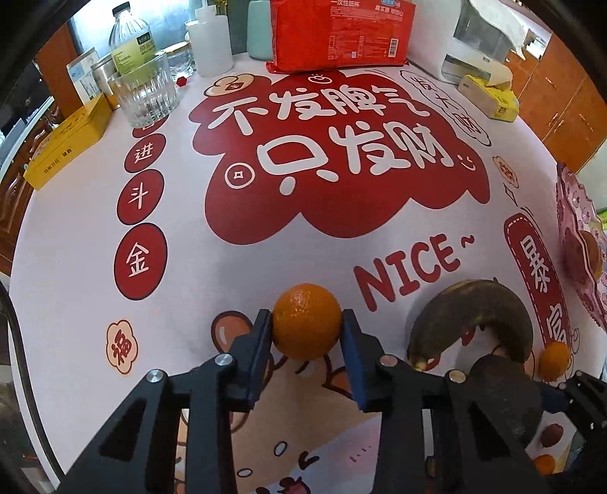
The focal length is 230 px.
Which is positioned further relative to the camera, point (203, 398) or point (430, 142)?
point (430, 142)

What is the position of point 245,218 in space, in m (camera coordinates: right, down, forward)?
(-0.041, -0.028, 0.165)

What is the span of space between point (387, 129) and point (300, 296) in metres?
0.214

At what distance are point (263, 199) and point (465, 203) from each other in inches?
7.49

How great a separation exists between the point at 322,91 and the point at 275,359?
0.300 m

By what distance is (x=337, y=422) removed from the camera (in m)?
0.115

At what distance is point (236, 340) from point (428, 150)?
9.98 inches

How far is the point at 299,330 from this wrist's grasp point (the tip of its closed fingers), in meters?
0.027

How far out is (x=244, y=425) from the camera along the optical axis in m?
0.112

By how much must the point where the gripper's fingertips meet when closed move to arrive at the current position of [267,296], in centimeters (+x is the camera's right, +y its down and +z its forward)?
(-2.1, -1.0, 1.4)

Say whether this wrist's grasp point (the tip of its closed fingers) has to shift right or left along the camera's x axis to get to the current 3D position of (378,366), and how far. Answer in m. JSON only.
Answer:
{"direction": "right", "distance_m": 0.028}

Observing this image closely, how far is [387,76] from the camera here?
0.283 meters

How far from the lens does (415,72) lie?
1.038 ft

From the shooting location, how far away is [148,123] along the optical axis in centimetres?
21.4

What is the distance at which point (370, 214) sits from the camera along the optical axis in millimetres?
171

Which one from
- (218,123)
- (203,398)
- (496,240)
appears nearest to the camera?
(203,398)

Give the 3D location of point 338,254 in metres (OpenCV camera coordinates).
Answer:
(0.025, -0.002, 0.157)

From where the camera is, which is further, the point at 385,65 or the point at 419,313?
the point at 385,65

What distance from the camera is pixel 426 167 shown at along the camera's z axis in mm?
198

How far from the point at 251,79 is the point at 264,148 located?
16.7 cm

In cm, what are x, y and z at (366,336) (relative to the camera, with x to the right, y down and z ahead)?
(2.8, 3.4, 9.5)

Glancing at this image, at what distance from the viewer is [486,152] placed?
226 millimetres

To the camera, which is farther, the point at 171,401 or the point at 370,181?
the point at 370,181

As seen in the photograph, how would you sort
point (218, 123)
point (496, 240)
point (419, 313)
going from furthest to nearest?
1. point (218, 123)
2. point (496, 240)
3. point (419, 313)

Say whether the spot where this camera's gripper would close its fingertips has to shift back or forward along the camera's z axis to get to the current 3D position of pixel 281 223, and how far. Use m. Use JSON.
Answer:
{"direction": "forward", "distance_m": 0.034}

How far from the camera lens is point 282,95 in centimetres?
23.5
